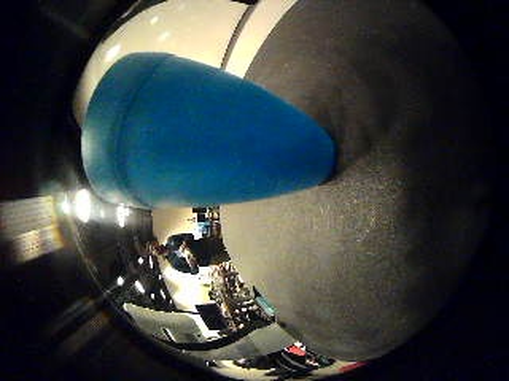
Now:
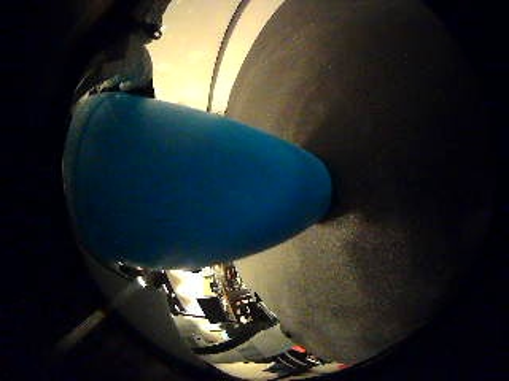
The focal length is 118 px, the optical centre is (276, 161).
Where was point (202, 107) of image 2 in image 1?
hidden
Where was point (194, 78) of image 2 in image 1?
hidden
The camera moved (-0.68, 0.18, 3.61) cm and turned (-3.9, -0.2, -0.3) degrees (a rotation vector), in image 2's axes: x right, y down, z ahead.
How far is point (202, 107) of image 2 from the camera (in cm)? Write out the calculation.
Match in image 1: hidden, so can't triangulate
Depth by eye: about 90.4 cm
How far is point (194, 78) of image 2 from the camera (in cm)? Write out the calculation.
Match in image 1: hidden, so can't triangulate
Depth by eye: about 59.0 cm
